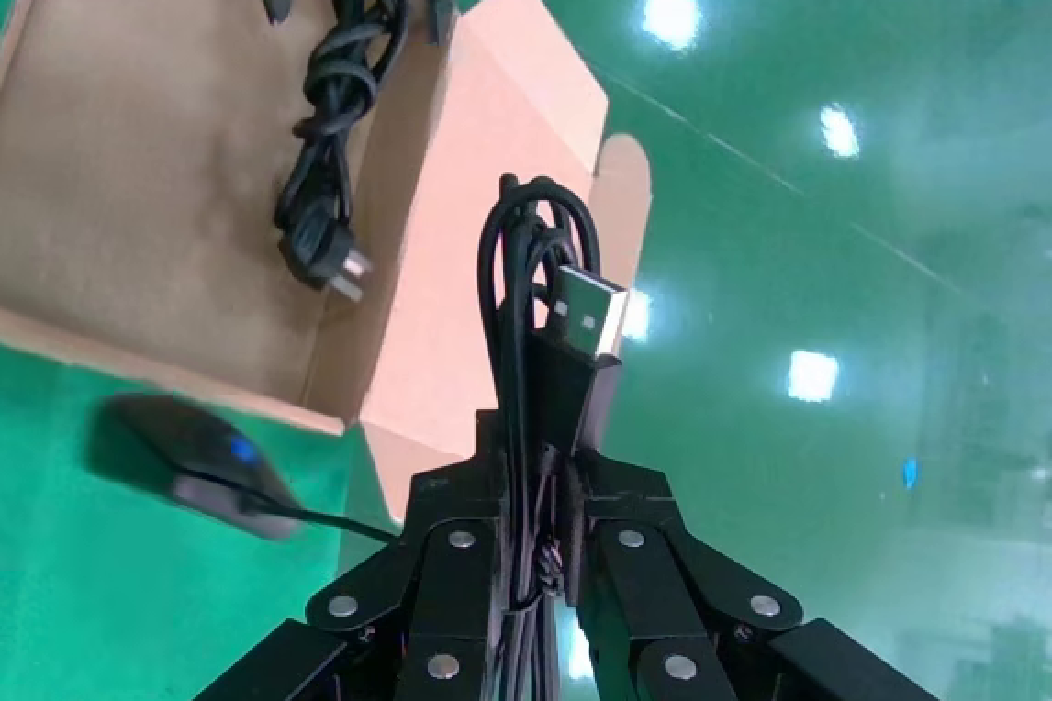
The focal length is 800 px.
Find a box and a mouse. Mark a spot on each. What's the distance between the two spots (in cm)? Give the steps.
Box: at (105, 267), depth ≈ 34.8 cm
Mouse: at (169, 450), depth ≈ 36.7 cm
Offset in the image plane ≈ 8.3 cm
Depth offset = 36.7 - 34.8 = 1.9 cm
Straight-line distance = √(offset in the image plane² + depth offset²) = √(8.3² + 1.9²) = 8.5 cm
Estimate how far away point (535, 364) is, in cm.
14.3
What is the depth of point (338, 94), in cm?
37.3
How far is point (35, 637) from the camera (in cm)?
34.0
